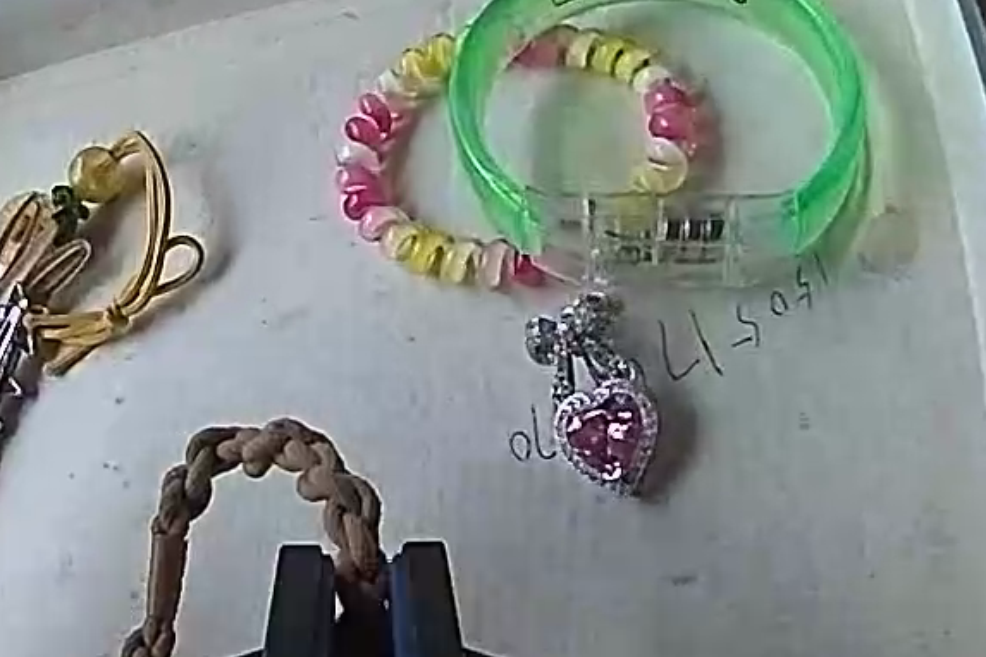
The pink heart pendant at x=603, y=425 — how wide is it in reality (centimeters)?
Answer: Close to 1.8 centimeters.
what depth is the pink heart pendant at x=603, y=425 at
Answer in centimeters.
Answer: Around 16.8 centimeters.
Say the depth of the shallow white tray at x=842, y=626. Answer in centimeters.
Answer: Roughly 14.7 centimeters.
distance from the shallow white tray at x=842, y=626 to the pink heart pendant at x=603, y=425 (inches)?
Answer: 2.0 inches or so.
